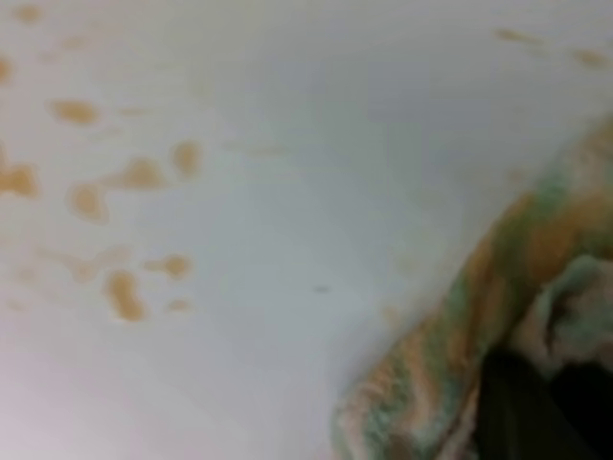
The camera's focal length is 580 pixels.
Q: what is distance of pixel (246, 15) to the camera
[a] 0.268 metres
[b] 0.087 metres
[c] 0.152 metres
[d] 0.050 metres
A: [c] 0.152 metres
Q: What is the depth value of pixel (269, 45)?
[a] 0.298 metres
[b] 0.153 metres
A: [b] 0.153 metres
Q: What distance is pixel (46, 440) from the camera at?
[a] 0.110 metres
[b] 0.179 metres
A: [b] 0.179 metres
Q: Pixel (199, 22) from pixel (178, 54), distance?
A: 0.010 metres
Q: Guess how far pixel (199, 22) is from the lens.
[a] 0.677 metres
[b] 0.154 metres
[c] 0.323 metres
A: [b] 0.154 metres
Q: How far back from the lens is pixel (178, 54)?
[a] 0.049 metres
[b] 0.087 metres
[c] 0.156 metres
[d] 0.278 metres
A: [c] 0.156 metres
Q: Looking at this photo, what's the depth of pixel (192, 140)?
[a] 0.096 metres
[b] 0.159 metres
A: [b] 0.159 metres
